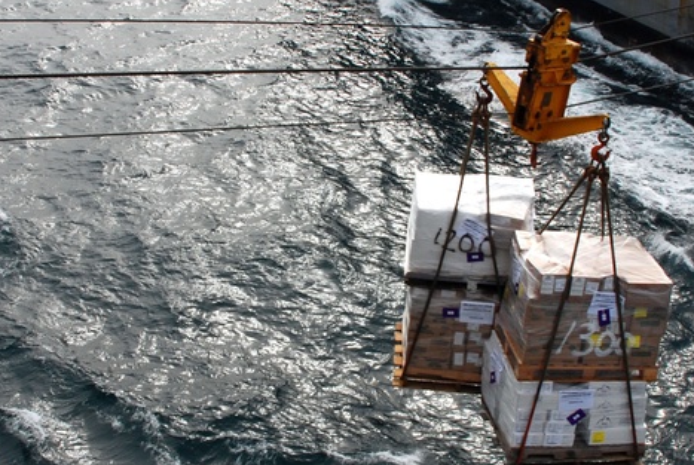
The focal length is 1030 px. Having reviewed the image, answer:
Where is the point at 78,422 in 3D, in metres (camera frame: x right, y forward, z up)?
(-3.59, 13.79, -2.53)

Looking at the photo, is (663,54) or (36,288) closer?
(36,288)

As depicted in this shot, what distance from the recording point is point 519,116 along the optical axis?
8.72 m

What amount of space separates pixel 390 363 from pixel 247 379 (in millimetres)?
2125

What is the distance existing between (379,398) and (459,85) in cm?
1321

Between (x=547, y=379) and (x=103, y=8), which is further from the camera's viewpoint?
(x=103, y=8)

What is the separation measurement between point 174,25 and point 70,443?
18653 millimetres

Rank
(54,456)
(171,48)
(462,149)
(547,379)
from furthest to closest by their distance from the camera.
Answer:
(171,48) → (462,149) → (54,456) → (547,379)

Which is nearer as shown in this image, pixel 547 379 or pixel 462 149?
pixel 547 379

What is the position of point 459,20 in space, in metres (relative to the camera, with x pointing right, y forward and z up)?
(3.30, 30.23, 6.23)

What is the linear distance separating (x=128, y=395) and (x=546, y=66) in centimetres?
831

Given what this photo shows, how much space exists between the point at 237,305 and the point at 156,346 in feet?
5.69

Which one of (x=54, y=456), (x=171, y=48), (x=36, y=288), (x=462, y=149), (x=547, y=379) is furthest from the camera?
(x=171, y=48)

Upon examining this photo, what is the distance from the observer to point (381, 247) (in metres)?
18.6

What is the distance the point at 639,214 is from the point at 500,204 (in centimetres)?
1239

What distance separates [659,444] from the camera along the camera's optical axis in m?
14.3

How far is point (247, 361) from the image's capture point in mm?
15343

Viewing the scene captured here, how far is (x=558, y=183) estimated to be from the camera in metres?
21.5

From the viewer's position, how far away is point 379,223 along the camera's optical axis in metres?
19.4

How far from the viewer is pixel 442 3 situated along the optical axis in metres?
31.6

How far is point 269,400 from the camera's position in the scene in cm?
1453

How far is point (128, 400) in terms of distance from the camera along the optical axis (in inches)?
561

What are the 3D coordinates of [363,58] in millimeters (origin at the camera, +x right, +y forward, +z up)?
(433, 27635, 4668)
